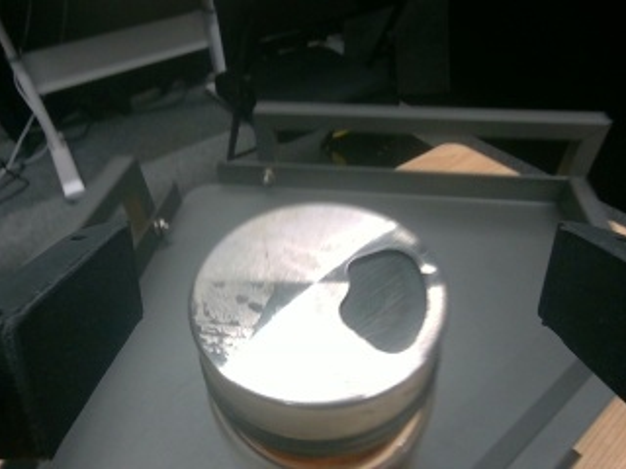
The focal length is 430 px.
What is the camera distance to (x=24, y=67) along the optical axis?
1620mm

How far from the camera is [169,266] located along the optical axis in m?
0.365

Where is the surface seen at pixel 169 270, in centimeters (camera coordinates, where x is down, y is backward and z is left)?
(3.1, -36.0, 12.3)

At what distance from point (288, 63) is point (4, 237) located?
109.8 cm

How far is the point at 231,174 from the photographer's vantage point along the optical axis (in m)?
0.450

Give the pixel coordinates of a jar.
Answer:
[317, 327]

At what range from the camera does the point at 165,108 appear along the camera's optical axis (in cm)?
207.9

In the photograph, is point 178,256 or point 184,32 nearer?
point 178,256

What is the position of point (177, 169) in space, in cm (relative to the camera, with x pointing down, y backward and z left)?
(-25.7, -165.9, 53.5)

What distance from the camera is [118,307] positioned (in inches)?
3.17

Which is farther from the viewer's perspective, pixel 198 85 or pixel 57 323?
pixel 198 85

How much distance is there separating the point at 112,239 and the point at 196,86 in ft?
7.846

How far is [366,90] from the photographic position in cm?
109.2

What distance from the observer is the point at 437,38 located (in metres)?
1.146

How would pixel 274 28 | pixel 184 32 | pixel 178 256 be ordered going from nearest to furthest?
pixel 178 256 < pixel 274 28 < pixel 184 32

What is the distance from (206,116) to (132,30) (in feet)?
1.548

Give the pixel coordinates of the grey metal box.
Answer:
(495, 360)

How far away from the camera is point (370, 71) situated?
116.7 centimetres

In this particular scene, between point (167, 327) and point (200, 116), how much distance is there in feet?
6.028
